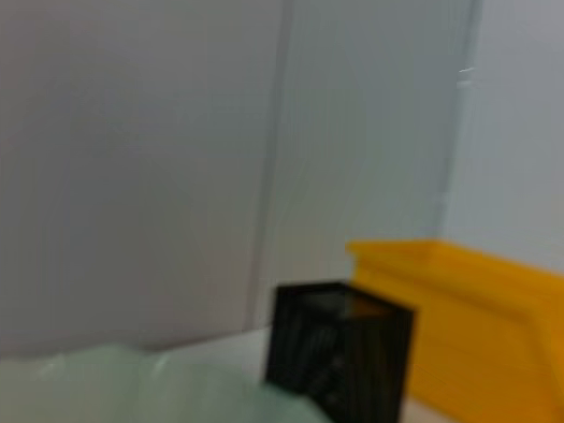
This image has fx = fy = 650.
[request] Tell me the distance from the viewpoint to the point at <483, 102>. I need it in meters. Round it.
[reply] The point at <483, 102> sits about 0.94 m away.
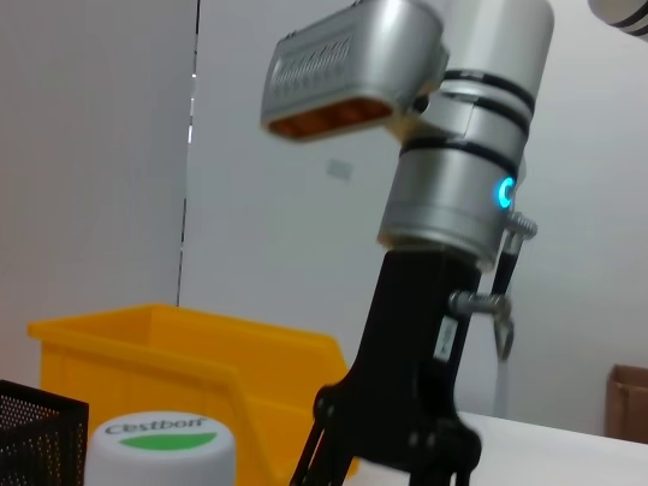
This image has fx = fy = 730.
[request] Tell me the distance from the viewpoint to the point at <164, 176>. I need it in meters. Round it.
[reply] The point at <164, 176> sits about 0.89 m away.
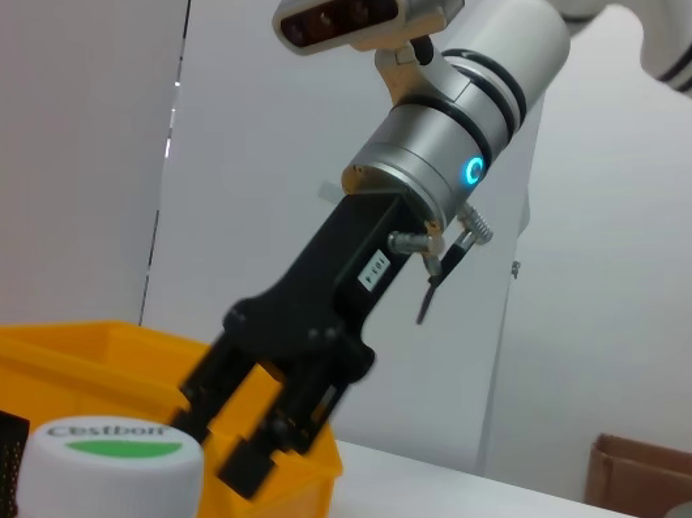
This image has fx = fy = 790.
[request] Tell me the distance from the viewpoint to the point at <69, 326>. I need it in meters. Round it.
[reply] The point at <69, 326> sits about 0.58 m away.
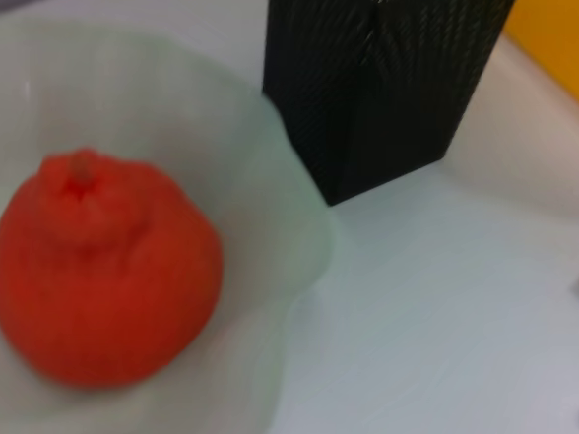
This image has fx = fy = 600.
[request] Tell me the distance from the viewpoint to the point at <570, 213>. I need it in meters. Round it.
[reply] The point at <570, 213> sits about 0.31 m away.
